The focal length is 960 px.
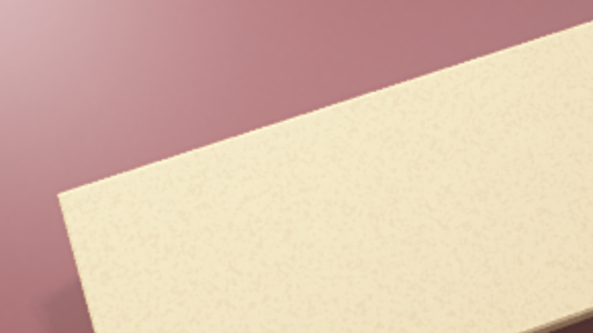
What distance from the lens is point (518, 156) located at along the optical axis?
0.713 ft

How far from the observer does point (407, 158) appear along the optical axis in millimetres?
218

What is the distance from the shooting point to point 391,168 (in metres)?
0.218

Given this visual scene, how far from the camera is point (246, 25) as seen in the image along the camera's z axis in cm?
30.8

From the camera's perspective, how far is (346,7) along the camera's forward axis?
0.308m

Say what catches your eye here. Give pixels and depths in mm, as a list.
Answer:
- box [401,233]: 214 mm

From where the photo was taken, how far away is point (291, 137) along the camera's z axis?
0.725 feet
